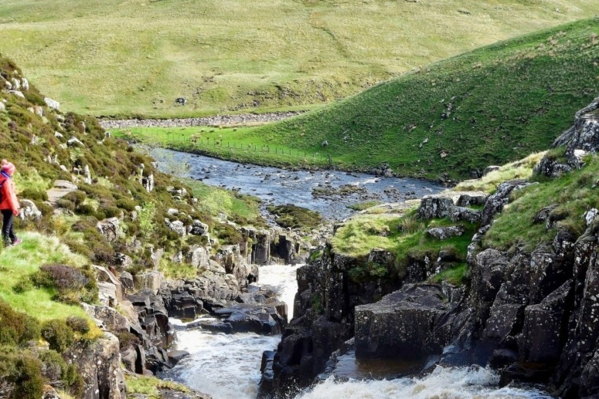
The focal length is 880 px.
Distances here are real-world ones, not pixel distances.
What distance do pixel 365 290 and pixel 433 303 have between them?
5.48m

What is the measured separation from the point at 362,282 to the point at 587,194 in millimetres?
12368

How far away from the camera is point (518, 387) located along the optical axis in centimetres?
3166

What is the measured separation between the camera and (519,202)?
4007 cm

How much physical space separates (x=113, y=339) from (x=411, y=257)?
20862 mm

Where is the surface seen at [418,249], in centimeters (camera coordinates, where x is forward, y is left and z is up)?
(4272, -583, -247)

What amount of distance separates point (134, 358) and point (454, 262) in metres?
15.6

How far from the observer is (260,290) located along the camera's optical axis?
197ft

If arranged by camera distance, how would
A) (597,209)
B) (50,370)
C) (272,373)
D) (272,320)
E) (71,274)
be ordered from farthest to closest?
1. (272,320)
2. (272,373)
3. (597,209)
4. (71,274)
5. (50,370)

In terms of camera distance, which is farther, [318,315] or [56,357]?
[318,315]

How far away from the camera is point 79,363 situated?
22.8 m

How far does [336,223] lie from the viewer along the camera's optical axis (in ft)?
262

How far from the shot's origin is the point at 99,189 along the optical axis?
56.4 m

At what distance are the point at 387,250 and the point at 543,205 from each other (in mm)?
8801

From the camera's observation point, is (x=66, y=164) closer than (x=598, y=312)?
No

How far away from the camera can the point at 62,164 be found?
2244 inches

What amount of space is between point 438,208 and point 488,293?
11.1 meters

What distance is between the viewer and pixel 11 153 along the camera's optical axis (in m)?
51.1

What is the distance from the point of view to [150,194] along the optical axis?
208 ft

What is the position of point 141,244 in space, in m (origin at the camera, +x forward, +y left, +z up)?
(53.84, 9.18, -2.68)

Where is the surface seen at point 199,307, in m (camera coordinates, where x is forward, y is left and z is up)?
(52.67, 5.77, -6.35)

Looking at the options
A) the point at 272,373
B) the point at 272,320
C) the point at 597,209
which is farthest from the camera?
the point at 272,320

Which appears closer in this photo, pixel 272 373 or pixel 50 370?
pixel 50 370
